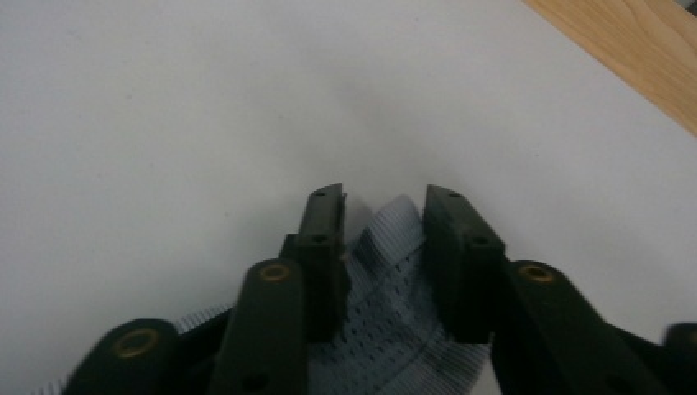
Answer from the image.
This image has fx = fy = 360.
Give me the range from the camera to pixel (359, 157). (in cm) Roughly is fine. I'd estimate 12 cm.
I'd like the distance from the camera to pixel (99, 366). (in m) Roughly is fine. Looks like 0.05 m.
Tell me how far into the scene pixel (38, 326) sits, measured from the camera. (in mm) It's about 95 mm away.
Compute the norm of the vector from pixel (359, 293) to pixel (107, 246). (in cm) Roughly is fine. My estimate is 8 cm.
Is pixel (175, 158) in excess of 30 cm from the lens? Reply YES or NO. NO
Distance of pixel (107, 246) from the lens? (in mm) Approximately 104 mm.
